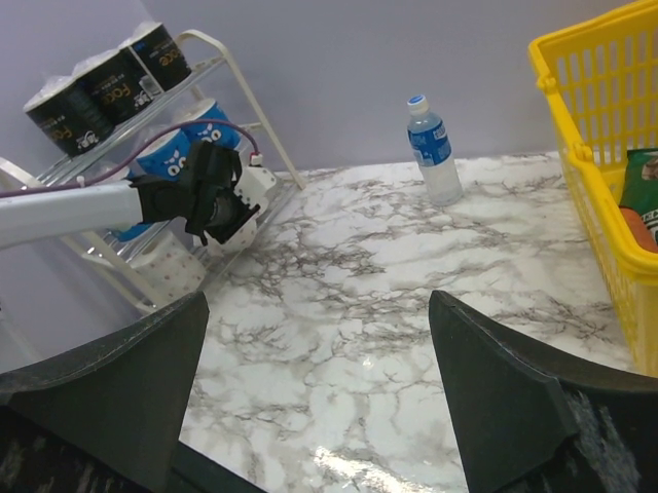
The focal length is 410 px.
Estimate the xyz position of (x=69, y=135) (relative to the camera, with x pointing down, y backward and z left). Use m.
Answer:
(-0.194, -0.681, 0.448)

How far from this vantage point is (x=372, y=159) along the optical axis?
978mm

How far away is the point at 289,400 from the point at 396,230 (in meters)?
0.36

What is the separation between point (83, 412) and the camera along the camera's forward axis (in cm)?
7.6

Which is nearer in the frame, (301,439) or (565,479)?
(565,479)

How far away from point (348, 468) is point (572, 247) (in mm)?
439

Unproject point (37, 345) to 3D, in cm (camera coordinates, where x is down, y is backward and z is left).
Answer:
(19.1, -78.5, 57.9)

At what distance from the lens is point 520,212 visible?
0.68 m

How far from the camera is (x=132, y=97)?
741 millimetres

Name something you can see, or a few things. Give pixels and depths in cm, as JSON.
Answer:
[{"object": "shelf", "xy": [244, 85], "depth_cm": 85.3}]

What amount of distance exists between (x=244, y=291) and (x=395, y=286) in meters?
0.33

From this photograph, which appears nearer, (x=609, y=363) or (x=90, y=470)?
(x=90, y=470)

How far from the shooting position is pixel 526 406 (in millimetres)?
74

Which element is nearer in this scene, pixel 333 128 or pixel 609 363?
pixel 609 363

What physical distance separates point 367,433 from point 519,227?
1.313 ft

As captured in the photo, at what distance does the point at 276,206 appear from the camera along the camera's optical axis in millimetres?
1025

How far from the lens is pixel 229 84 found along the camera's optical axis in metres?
0.98

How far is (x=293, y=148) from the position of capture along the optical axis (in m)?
1.07
